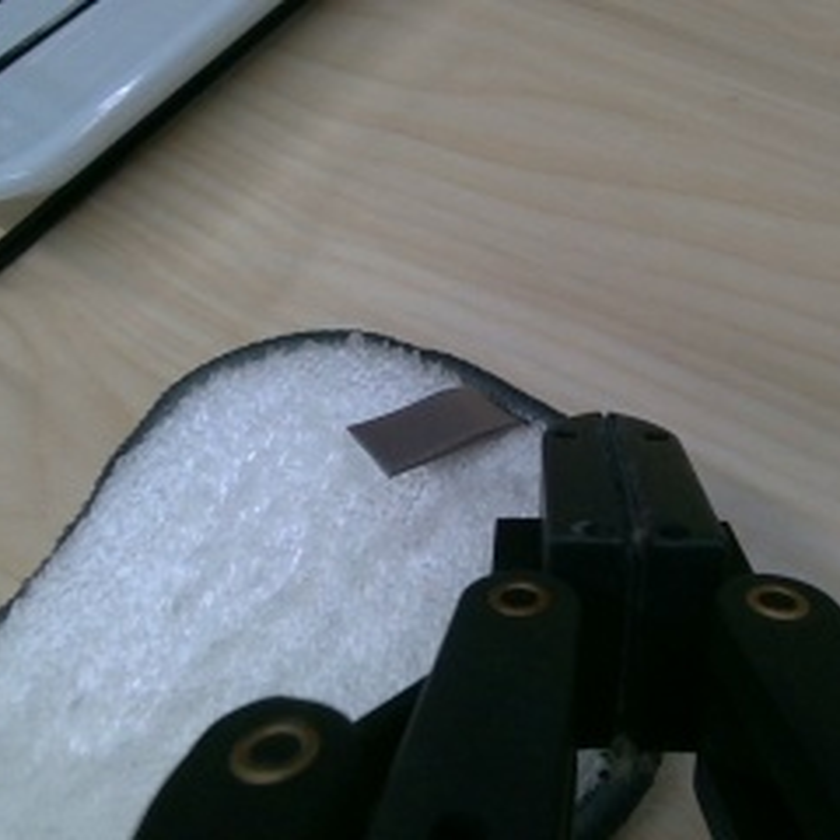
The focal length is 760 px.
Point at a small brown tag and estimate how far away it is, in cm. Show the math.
Pixel: (428, 428)
Edge pixels: (368, 452), (499, 402)
Apparent span = √((499 - 368)² + (452 - 402)²) = 140 px
Real span ≈ 2.2 cm
Depth = focal length · real span / apparent span = 760 · 2.2 / 140 = 11.9 cm
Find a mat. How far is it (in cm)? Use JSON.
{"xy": [222, 593], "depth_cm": 12.3}
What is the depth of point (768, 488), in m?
0.129
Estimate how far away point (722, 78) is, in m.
0.174
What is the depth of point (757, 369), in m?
0.139
